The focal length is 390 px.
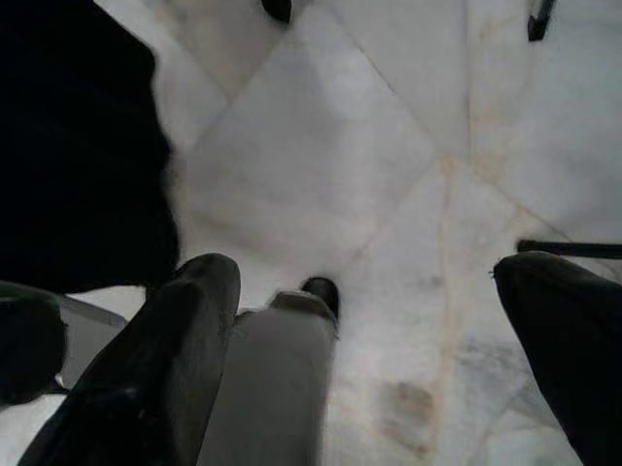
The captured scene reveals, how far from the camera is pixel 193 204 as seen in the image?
2.091ft

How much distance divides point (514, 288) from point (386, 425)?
61.6 centimetres

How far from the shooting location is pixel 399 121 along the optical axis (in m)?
0.606

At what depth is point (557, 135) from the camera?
59.3cm

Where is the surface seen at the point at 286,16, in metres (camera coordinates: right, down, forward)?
(-0.041, -0.331, 0.613)

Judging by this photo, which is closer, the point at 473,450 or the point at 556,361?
the point at 556,361

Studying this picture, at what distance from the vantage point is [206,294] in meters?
0.076

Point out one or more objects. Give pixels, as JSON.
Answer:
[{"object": "blurred grey limb", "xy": [277, 388]}]

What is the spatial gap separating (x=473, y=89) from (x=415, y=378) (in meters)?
0.457

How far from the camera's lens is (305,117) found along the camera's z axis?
617 mm

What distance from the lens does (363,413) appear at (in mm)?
628

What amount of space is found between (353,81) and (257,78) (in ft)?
0.498

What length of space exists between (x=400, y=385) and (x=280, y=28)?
59.6 centimetres

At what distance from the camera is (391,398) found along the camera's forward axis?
2.040 feet

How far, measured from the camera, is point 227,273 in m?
0.096

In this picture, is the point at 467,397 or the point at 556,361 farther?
the point at 467,397

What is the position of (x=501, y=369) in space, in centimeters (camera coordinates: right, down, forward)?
(29.5, 22.1, 60.9)

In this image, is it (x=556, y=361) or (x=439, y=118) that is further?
(x=439, y=118)
